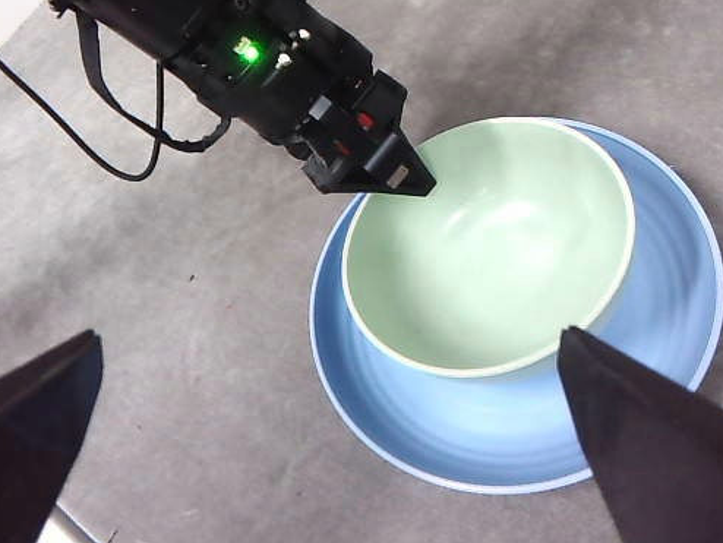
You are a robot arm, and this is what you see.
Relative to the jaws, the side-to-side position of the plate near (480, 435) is 7.0 cm right.
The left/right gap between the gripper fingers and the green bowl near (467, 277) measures 7.2 cm right.
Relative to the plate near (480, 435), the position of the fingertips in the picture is higher.
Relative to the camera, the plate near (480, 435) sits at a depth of 31.1 cm.
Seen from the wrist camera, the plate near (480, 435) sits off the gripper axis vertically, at 14.7 cm down.
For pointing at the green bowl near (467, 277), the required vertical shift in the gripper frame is down.
